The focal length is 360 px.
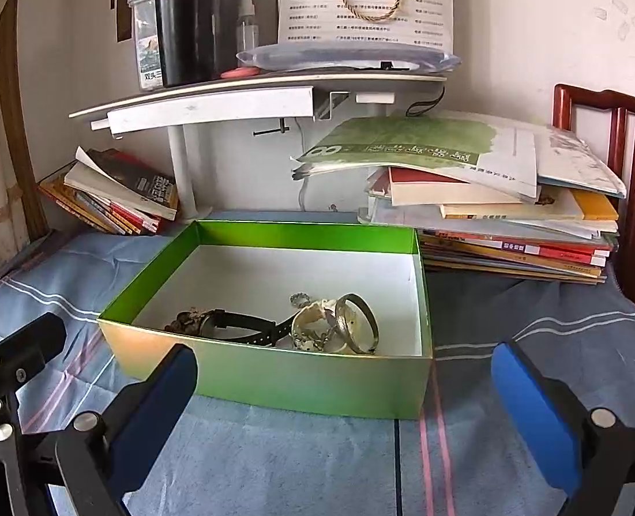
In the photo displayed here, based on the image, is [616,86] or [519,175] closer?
[519,175]

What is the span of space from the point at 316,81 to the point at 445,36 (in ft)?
0.810

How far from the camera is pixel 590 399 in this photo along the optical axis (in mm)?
226

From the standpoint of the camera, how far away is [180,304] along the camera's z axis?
0.384 metres

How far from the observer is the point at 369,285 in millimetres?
404

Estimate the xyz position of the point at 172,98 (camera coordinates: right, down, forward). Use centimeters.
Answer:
(-15.2, -16.0, 31.6)

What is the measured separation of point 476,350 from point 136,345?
0.994ft

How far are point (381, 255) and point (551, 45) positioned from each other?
491mm

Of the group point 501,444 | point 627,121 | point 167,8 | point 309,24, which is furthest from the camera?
point 627,121

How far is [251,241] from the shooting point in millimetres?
429

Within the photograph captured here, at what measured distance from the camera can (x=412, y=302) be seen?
1.180ft

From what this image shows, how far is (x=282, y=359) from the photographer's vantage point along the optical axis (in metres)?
0.235

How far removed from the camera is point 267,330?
13.22 inches

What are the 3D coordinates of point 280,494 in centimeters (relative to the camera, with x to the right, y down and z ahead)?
(-2.9, 16.4, 20.5)

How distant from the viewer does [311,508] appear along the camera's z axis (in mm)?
195

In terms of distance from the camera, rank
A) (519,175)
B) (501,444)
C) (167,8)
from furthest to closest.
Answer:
1. (167,8)
2. (519,175)
3. (501,444)

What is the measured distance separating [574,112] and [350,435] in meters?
0.641

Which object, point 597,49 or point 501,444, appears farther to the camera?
point 597,49

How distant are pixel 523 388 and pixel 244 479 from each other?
0.212m

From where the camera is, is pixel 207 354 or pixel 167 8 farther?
pixel 167 8

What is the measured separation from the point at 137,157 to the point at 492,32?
2.384ft

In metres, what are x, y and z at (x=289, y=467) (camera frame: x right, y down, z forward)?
(-0.023, 0.152, 0.225)

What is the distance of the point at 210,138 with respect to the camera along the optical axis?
62.8 centimetres
